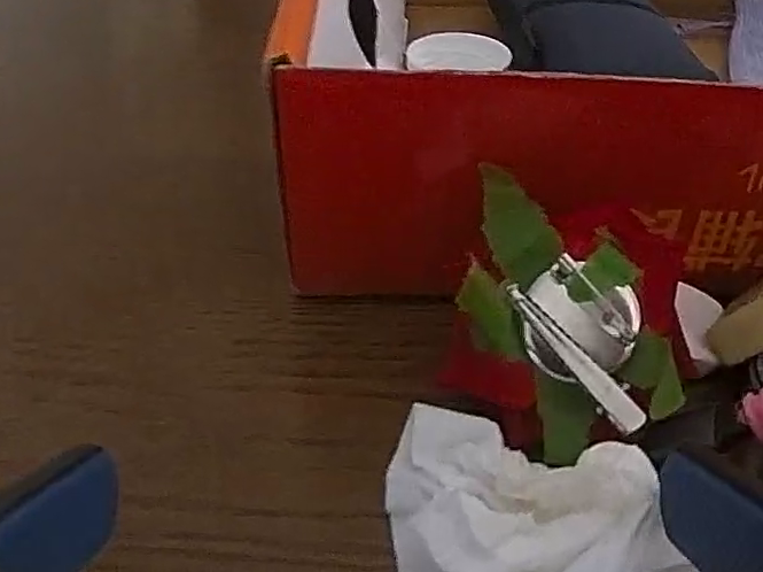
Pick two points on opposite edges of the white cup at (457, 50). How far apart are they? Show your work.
Actual size ≈ 4.1 cm
Endpoints: (405, 49), (509, 52)
Size in the image = sqrt((509 - 405)^2 + (52 - 49)^2) = 104 px
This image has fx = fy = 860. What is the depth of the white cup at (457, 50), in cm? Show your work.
Distance = focal length * actual size / size in the image = 860 * 4.1 / 104 = 33.9 cm
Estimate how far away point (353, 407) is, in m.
0.21
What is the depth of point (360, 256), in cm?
23.0
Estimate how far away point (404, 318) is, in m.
0.24
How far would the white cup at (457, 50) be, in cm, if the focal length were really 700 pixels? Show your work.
Distance = focal length * actual size / size in the image = 700 * 4.1 / 104 = 27.6 cm
